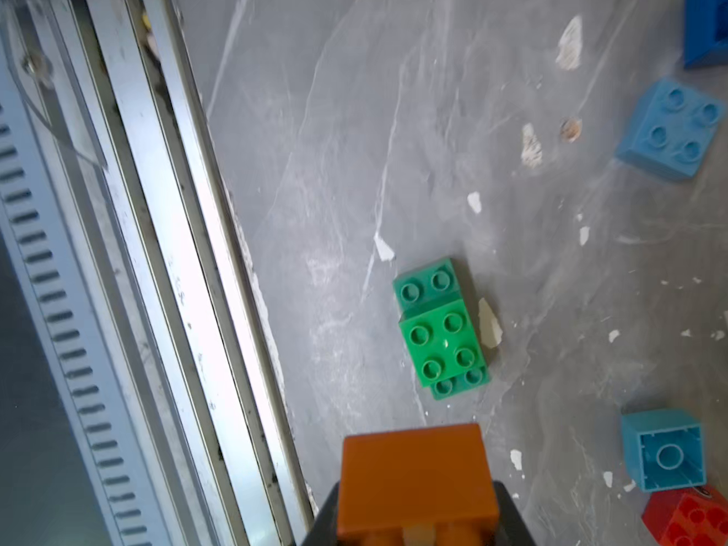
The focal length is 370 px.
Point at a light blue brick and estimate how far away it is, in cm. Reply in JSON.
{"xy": [678, 115], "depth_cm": 17.2}
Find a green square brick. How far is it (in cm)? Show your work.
Position in the image: (440, 331)
Endpoints: (429, 309), (454, 376)
Apparent size = √((454 - 429)² + (376 - 309)²) = 72 px
Physical size ≈ 3.3 cm
Distance = focal length · physical size / apparent size = 370 · 3.3 / 72 = 17.0 cm
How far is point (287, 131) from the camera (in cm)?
20.1
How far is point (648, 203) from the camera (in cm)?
19.5
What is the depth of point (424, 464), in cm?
7.9
